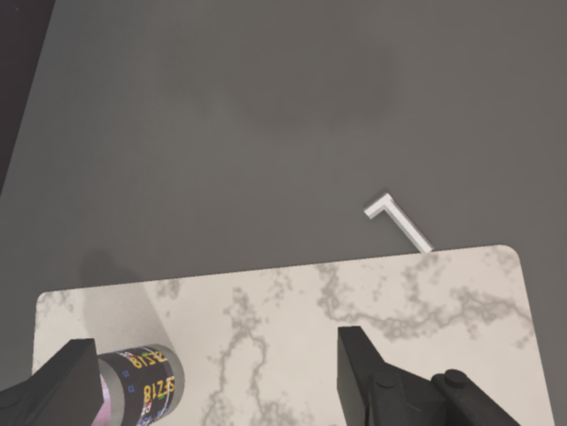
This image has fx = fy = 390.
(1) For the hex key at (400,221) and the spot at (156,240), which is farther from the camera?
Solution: spot at (156,240)
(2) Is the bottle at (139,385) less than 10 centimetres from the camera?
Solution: no
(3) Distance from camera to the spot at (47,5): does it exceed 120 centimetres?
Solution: no
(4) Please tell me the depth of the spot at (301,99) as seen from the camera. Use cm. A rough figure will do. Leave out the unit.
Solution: 32
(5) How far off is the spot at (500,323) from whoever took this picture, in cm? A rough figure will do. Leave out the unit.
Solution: 25
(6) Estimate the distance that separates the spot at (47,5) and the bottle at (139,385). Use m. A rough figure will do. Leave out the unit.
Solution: 0.65
